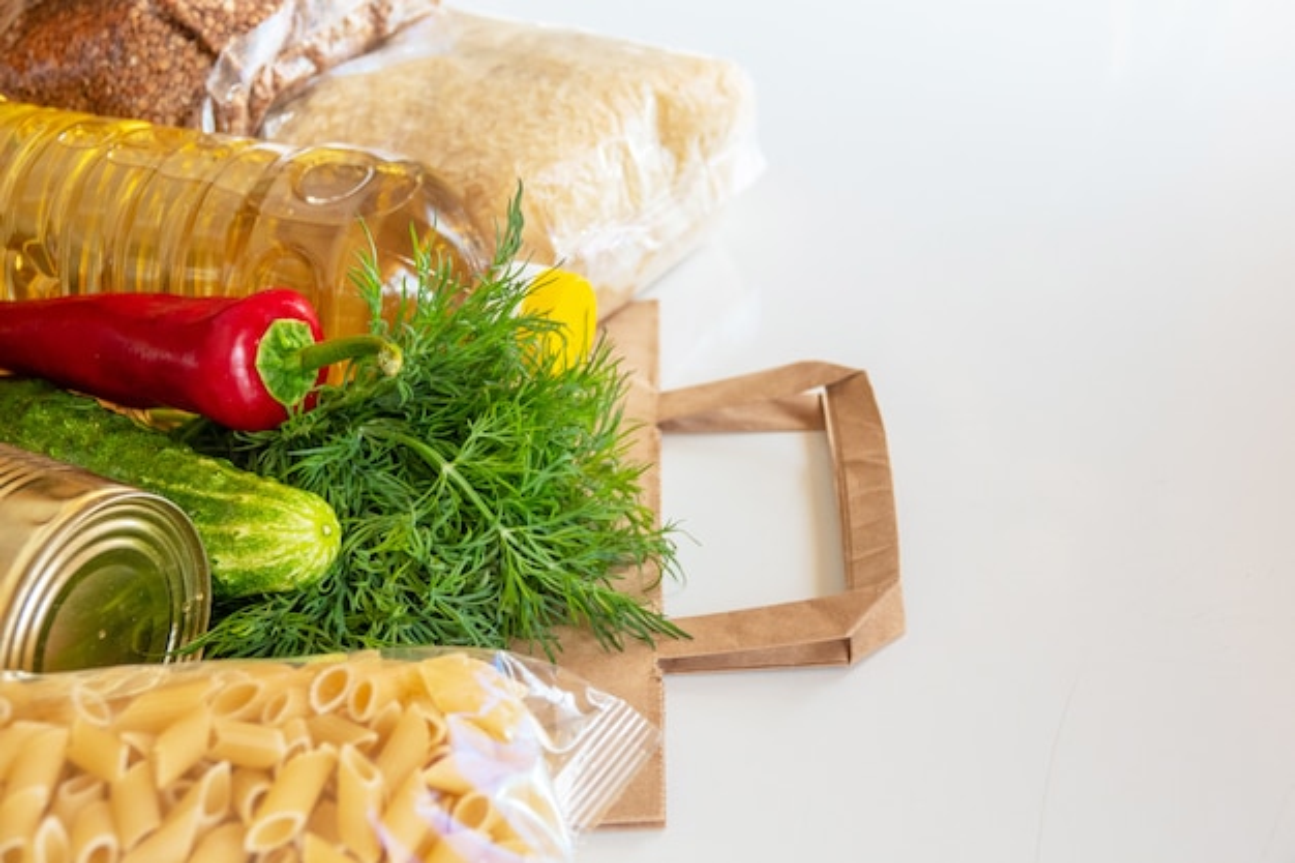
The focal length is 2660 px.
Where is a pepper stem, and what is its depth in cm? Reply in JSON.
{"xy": [311, 356], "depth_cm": 102.1}
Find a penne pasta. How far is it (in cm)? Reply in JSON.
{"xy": [290, 799], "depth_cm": 85.4}
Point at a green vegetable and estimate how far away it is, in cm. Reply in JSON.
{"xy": [462, 485], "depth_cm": 106.5}
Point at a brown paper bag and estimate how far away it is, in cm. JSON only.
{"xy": [751, 626], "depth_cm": 107.7}
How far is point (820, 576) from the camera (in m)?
1.12
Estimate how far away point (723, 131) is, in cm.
132.9
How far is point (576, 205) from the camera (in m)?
1.26
